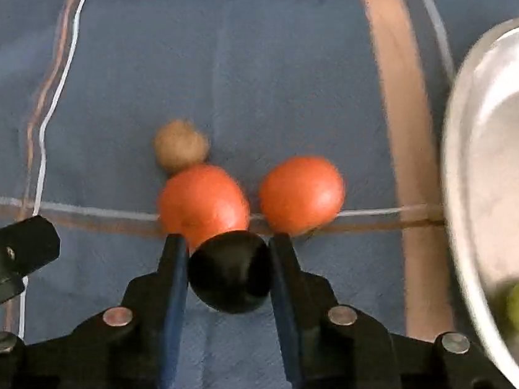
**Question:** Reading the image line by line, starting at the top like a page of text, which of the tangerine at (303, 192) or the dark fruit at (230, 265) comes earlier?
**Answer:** The tangerine

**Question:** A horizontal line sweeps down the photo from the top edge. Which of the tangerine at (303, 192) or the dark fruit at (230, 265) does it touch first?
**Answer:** The tangerine

